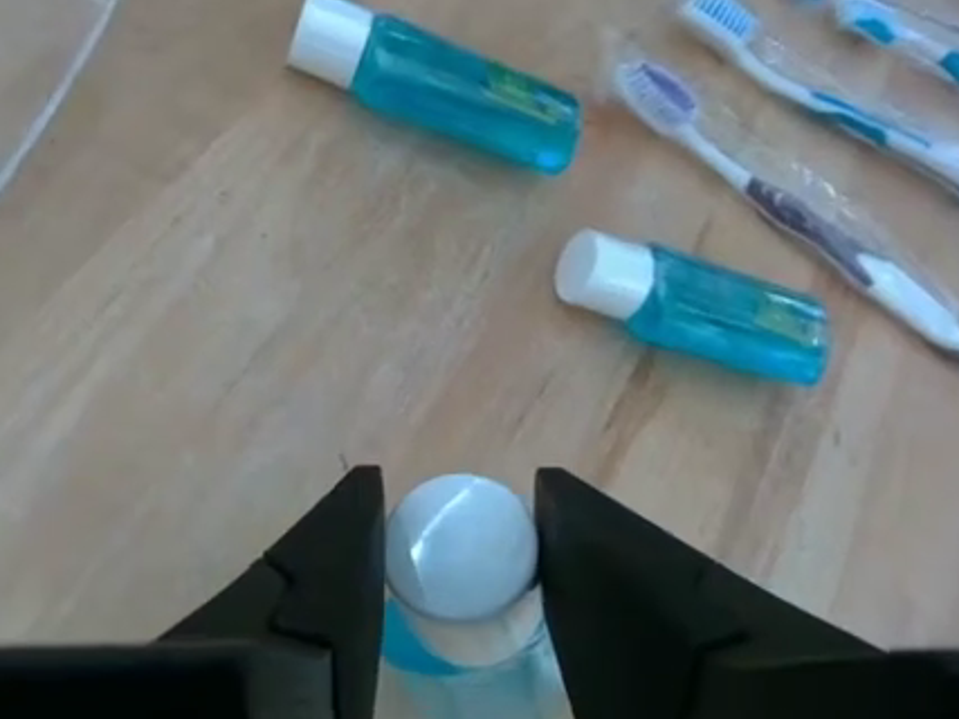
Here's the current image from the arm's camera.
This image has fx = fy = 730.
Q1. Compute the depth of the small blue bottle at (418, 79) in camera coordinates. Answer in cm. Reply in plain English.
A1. From where the picture was taken, the small blue bottle at (418, 79) is about 21.0 cm away.

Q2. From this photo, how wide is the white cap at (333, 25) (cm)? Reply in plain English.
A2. From the image, the width of the white cap at (333, 25) is estimated at 1.9 cm.

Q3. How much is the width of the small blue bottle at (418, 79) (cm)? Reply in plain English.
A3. The span of the small blue bottle at (418, 79) from edge to edge is 2.5 cm.

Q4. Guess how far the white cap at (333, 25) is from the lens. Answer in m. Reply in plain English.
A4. The camera is separated from the white cap at (333, 25) by 0.203 m.

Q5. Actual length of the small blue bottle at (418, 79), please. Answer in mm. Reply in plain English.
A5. The overall length of the small blue bottle at (418, 79) works out to 89 mm.

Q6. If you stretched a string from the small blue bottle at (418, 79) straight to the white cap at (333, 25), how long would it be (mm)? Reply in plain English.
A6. The Euclidean distance from the small blue bottle at (418, 79) to the white cap at (333, 25) measures 28 mm.

